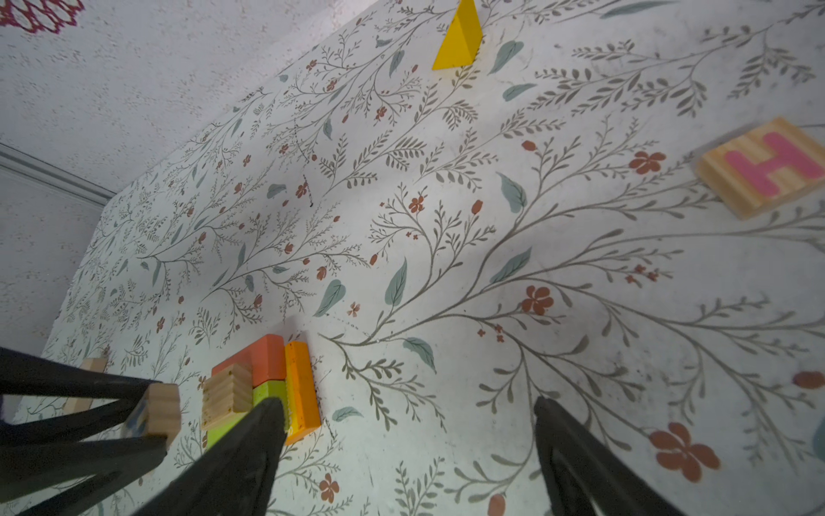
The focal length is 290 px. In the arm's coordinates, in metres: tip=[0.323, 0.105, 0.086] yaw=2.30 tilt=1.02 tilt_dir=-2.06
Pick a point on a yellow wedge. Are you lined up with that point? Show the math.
Yellow wedge: at (460, 38)
Where the gripper would land if lowered vertically: (476, 409)
Gap right in the image ~ 0.025 m (as if seen from straight overhead; perspective puts the point's pixel left of the landing spot)
Gap up in the image ~ 0.244 m
Image right, in the arm's axes = (cos(yaw), sin(yaw)) = (cos(2.30), sin(2.30)) = (-0.666, 0.746)
Image up, in the arm's axes = (-sin(yaw), cos(yaw)) = (-0.746, -0.666)
Move = gap right * image right + gap up * image up = 0.025 * (-0.666, 0.746) + 0.244 * (-0.746, -0.666) = (-0.199, -0.144) m
Target = tip + move = (0.323, 0.105) + (-0.199, -0.144) = (0.124, -0.039) m
Length of the move = sqrt((-0.199)**2 + (-0.144)**2) = 0.246 m
Lined up (within 0.02 m)? 0.246 >= 0.02, so no
